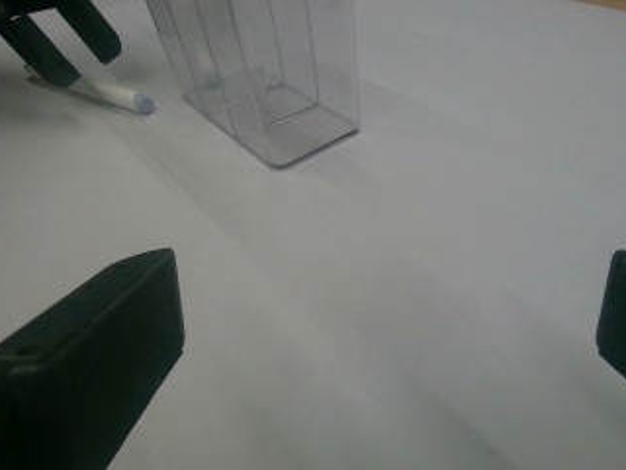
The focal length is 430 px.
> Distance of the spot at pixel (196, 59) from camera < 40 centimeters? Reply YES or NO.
YES.
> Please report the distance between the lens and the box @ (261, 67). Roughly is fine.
About 19 centimeters from the camera.
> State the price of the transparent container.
I can't tell its price from the photo.
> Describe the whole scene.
A clear plastic container stands on a plain white surface, with a slim white marker-like object lying to its left. Dark gripper fingers show at the lower left and right edges, and another pair of dark fingers reaches in at the upper left, by the marker-like object.
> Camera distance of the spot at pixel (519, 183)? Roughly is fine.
19 centimeters or so.
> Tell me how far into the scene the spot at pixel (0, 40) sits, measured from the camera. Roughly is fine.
About 42 centimeters.
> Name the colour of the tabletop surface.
White, looking greyish in the dim light
